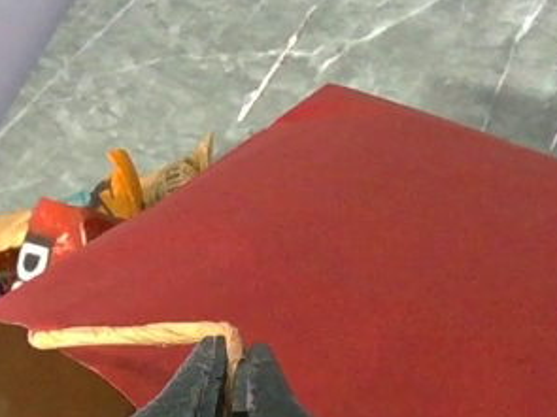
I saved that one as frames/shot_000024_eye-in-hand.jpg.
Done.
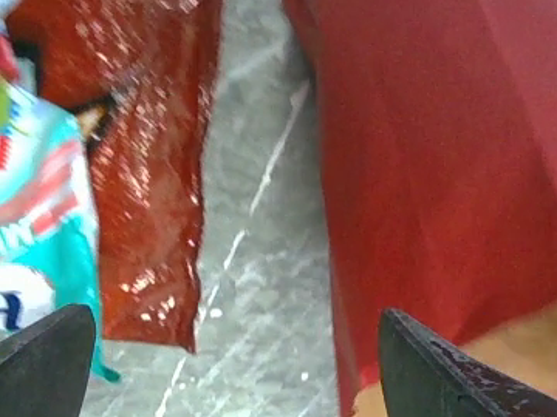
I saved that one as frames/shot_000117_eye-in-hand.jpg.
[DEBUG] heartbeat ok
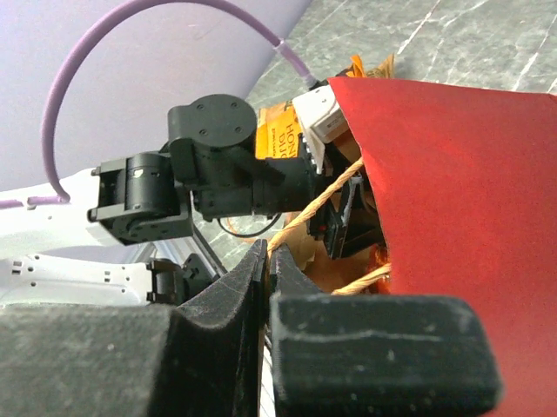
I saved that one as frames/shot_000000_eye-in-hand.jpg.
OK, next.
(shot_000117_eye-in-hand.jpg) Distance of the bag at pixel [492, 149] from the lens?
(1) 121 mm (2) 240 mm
2
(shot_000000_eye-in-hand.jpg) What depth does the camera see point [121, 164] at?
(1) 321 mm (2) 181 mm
1
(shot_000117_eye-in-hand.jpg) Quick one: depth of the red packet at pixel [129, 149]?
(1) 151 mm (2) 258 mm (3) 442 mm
2
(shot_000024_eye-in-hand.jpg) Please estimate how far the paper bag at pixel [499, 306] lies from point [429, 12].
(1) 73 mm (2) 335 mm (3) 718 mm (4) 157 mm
2
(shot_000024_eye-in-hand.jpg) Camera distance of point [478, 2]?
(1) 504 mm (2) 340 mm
1
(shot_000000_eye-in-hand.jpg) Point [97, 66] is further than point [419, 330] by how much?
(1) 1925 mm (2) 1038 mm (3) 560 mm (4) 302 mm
3
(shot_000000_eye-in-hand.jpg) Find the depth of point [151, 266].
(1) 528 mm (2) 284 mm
1
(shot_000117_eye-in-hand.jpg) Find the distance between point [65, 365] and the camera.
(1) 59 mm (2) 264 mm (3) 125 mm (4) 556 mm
3
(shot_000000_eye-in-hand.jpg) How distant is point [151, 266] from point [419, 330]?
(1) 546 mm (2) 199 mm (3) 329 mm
1
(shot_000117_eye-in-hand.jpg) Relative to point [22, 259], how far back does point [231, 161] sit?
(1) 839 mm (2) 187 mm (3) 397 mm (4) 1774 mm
2
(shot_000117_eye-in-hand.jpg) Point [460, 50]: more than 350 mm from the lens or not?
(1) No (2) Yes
1
